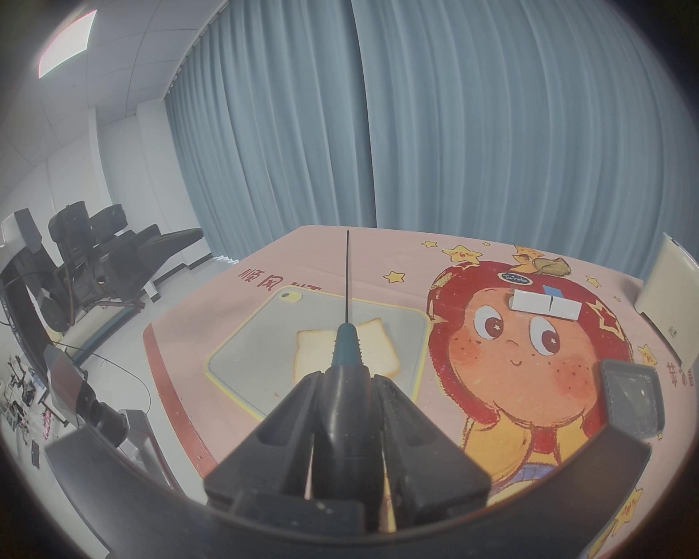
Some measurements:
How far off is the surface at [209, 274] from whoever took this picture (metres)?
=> The surface at [209, 274] sits about 2.191 m away.
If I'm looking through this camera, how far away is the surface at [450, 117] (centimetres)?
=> It's 58.8 cm away.
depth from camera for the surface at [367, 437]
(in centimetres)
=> That's 5.6 cm.
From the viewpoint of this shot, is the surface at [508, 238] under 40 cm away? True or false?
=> false
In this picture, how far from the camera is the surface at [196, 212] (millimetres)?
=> About 2196 mm from the camera.
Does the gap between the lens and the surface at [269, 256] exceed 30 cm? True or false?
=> true
